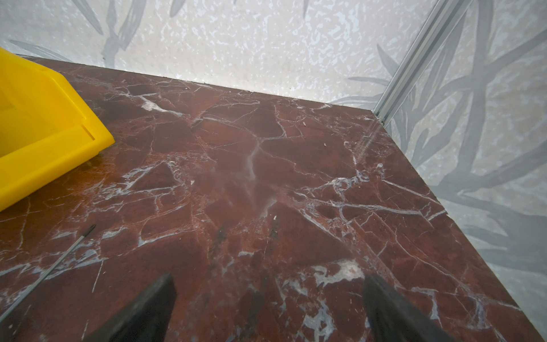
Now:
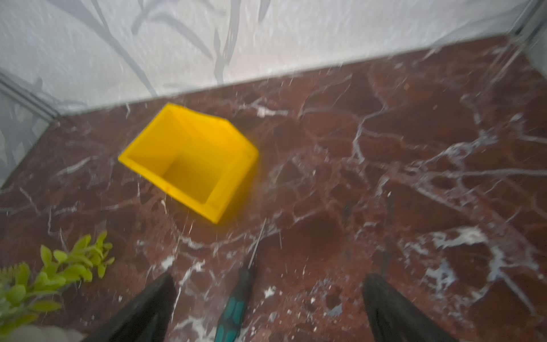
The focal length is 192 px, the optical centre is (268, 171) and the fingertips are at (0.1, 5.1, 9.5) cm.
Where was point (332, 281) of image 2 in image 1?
out of view
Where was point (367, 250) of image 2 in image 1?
[235, 292]
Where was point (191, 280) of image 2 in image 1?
out of view
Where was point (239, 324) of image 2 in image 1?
out of view
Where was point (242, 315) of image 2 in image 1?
out of view
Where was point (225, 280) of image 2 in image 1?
out of view
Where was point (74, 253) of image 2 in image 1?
out of view
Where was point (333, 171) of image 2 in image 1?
[217, 184]
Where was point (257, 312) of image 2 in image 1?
out of view
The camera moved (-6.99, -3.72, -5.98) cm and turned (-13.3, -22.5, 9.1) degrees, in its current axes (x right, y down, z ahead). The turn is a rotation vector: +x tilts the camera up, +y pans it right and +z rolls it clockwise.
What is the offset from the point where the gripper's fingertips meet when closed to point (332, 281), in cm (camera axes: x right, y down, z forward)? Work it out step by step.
In image 1: out of view, so can't triangulate
Depth ≈ 22.6 cm
Right of the camera ≈ 7.5 cm
Down from the camera ≈ 12.1 cm
Offset = (right, down, depth) - fingertips = (7.5, 12.1, 22.6) - (0.1, 5.1, 9.5) = (7.4, 7.0, 13.1) cm
Would closing now pinch that exact spot? no
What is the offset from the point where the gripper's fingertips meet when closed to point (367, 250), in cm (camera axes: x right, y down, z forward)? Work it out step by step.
In image 1: (235, 292)
Lens distortion: small
Corrected for the turn = (235, 292) rotated by (13.3, 22.5, -9.1) degrees = (326, 236)
Disparity in x = 326 - 367 = -41 px
Pixels from centre = 326 - 268 = 58 px
Depth = (focal length × move right - pixels from centre × move ahead) / disparity = (192 × (-6.99) - 58 × (-5.98)) / (-41) = (-1342.08 - (-346.84)) / (-41) = -995.24 / (-41) = 24.3 cm
Right of the camera ≈ 12.6 cm
Down from the camera ≈ 9.3 cm
Offset = (right, down, depth) - fingertips = (12.6, 9.3, 24.3) - (0.1, 5.1, 9.5) = (12.5, 4.2, 14.8) cm
Would closing now pinch that exact spot? no
